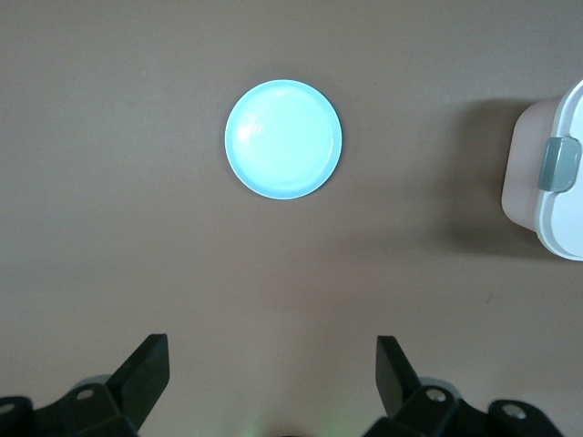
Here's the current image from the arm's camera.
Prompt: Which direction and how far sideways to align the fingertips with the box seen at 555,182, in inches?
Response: Right: 12.9 inches.

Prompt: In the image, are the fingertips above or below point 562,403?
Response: Above.

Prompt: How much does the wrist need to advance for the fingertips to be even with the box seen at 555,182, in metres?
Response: ~0.272 metres.

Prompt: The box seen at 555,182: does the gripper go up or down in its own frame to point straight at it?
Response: Up.

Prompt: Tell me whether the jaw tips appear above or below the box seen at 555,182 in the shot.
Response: Below.

